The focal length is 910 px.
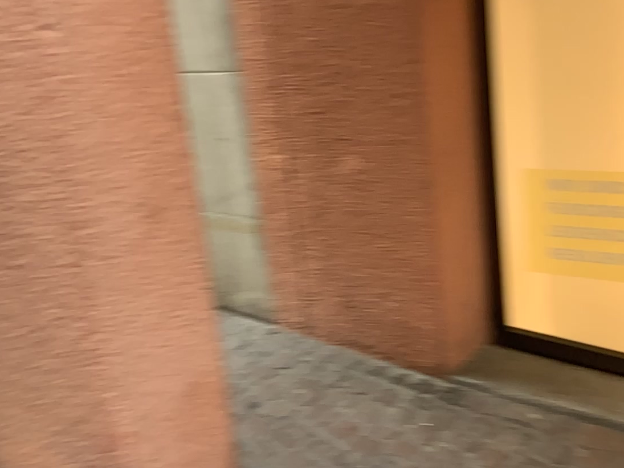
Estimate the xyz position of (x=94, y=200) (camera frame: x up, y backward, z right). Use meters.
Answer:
(0.06, -1.67, -0.40)

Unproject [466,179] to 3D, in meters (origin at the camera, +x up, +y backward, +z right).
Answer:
(0.20, -3.25, 0.55)

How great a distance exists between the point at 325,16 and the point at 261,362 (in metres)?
1.10

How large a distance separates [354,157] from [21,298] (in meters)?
1.20

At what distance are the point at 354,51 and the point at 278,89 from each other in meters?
0.31

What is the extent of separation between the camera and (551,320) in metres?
3.52

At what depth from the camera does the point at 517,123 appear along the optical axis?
340 cm

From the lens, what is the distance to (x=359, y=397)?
8.82 feet

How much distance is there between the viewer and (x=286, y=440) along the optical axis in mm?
2520

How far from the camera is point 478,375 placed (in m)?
2.72

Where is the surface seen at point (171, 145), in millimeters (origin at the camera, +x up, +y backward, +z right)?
(290, -2947, -459)

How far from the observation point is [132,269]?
1.77 m

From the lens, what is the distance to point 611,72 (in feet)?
10.3

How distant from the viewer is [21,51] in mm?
1535

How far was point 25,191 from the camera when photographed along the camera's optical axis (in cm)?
163
